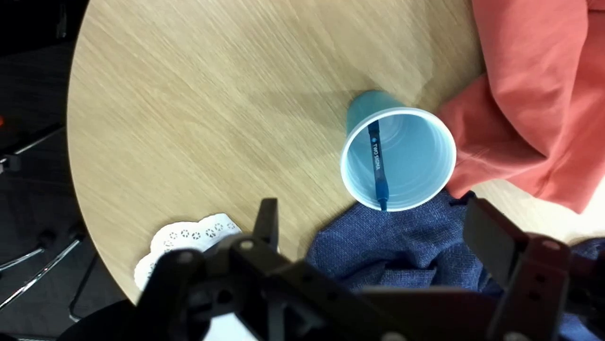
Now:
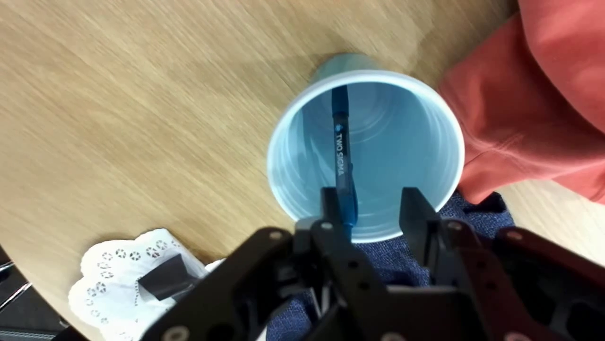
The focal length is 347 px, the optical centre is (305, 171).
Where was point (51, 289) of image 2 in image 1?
[118, 264]
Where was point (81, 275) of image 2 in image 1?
[148, 252]
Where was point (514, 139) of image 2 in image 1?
[483, 151]
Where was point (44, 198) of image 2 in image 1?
[133, 186]
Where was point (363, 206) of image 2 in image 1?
[391, 190]
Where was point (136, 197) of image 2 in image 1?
[206, 188]
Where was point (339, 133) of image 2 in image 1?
[375, 143]
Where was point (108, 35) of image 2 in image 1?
[211, 70]
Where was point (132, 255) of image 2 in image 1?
[194, 234]
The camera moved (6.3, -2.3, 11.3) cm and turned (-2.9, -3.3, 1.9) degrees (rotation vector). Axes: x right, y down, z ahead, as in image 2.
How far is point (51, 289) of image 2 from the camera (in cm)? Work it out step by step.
Same point in image 1: (118, 264)
Lens distortion: small
Without the rotation = (118, 264) rotated by (2.9, 3.3, -1.9) degrees = (148, 249)
Parallax in x = 148 - 51 = 97 px
Pixels from centre = 148 - 305 = -157 px
Depth = (focal length · move right - pixels from centre · move ahead) / parallax = (347 · 6.3 - (-157) · 11.3) / 97 = (2186.1 - (-1774.1)) / 97 = 3960.2 / 97 = 40.8 cm
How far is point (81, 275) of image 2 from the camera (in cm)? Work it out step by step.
Same point in image 1: (148, 252)
Lens distortion: small
Without the rotation = (148, 252) rotated by (2.9, 3.3, -1.9) degrees = (175, 237)
Parallax in x = 175 - 81 = 94 px
Pixels from centre = 175 - 305 = -130 px
Depth = (focal length · move right - pixels from centre · move ahead) / parallax = (347 · 6.3 - (-130) · 11.3) / 94 = (2186.1 - (-1469)) / 94 = 3655.1 / 94 = 38.9 cm
